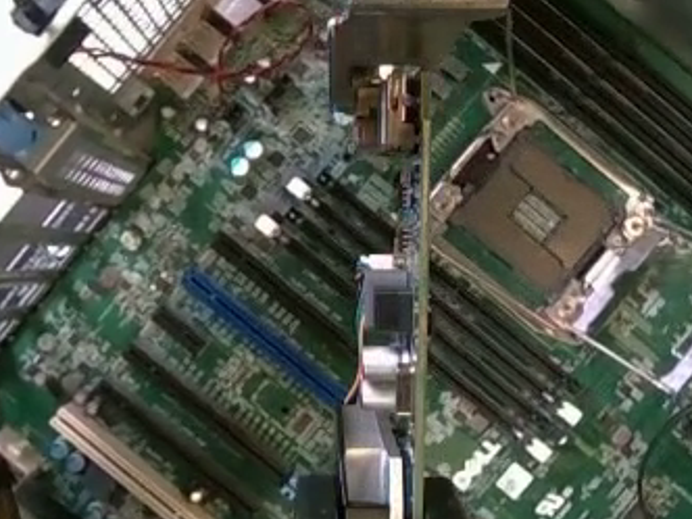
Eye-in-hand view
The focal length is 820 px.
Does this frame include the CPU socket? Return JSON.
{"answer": true}

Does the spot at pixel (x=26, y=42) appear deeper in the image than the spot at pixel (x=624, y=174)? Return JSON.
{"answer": false}

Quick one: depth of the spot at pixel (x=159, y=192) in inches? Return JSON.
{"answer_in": 14.1}

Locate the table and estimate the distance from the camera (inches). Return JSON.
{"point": null, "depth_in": null}

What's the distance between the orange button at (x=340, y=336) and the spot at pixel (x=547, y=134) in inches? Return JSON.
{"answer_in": null}

